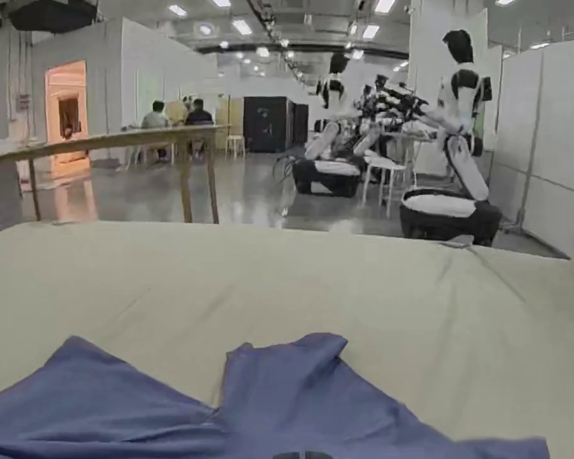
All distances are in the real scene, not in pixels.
The estimated distance from the spot at pixel x=11, y=400 to the spot at pixel x=501, y=53 is 4.5 m.
Measured point to point, the spot at pixel x=232, y=457 and the spot at pixel x=375, y=310 are 0.4 m apart.
Between the spot at pixel x=540, y=53 and the spot at pixel x=543, y=73, the distance is 0.2 m.
The camera's distance to the spot at pixel x=42, y=108 is greater than its distance to the spot at pixel x=375, y=310 by 5.9 m.
Relative to the camera, the spot at pixel x=11, y=400 sits at a depth of 0.3 m.
